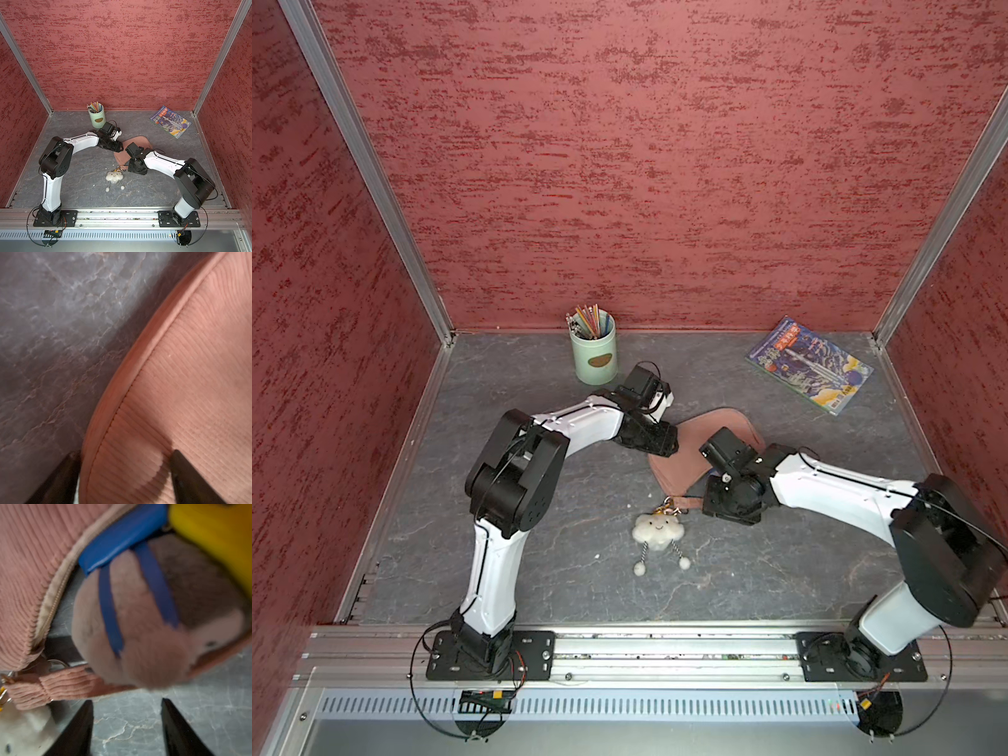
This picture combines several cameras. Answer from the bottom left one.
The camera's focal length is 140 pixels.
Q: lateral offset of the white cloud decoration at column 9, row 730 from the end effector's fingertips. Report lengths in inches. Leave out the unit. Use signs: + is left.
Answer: 3.9
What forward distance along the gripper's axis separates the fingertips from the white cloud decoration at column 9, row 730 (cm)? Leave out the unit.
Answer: 0.7
